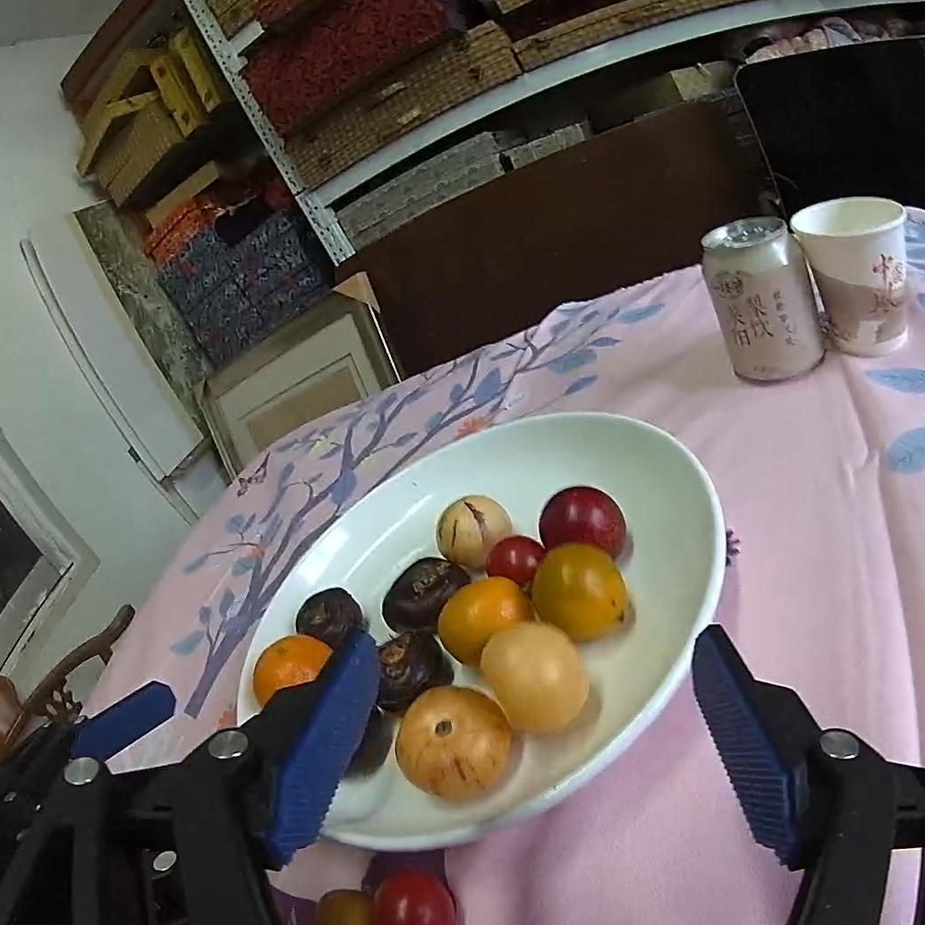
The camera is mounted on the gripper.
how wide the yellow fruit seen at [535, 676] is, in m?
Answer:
Approximately 0.033 meters
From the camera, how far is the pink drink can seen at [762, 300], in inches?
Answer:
Approximately 11.0 inches
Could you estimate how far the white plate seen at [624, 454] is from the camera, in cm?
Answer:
Approximately 28.2 centimeters
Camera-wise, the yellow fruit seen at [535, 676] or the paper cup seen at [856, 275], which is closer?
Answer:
The yellow fruit
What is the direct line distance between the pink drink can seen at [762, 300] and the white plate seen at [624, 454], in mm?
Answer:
Approximately 121 millimeters
